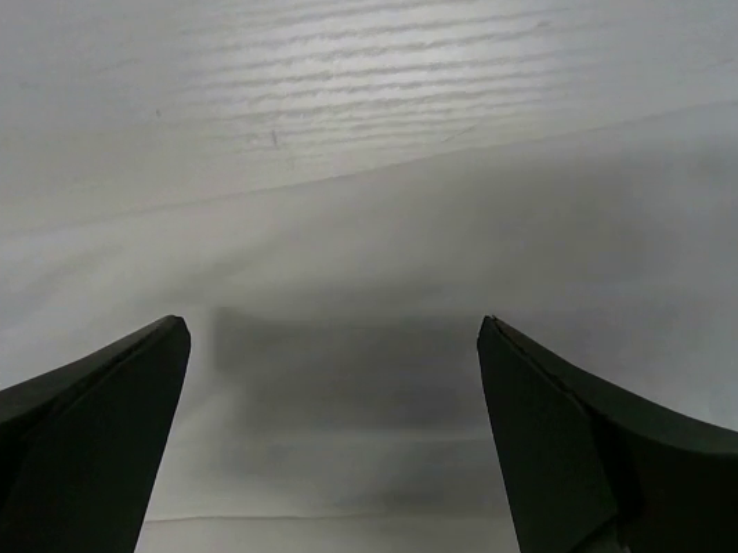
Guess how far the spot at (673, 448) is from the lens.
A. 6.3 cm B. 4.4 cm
A
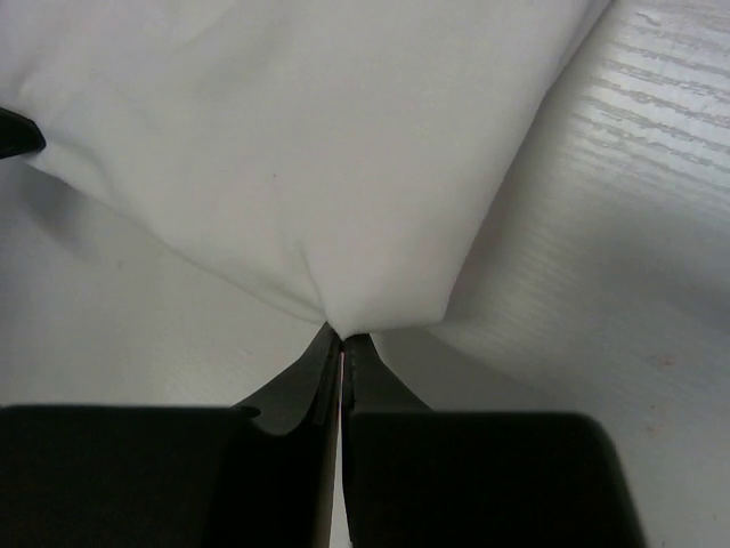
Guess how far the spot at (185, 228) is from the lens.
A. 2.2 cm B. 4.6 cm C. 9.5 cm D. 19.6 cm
D
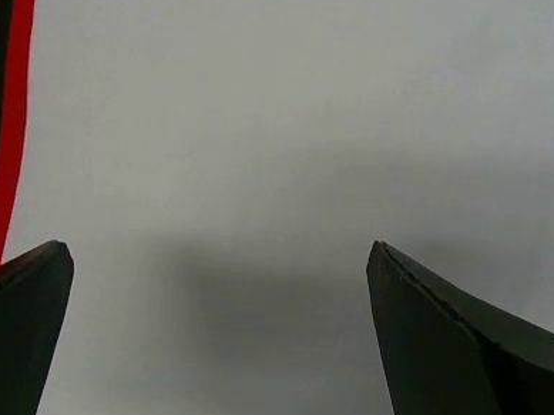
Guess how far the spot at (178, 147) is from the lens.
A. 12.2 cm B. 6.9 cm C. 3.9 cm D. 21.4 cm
D
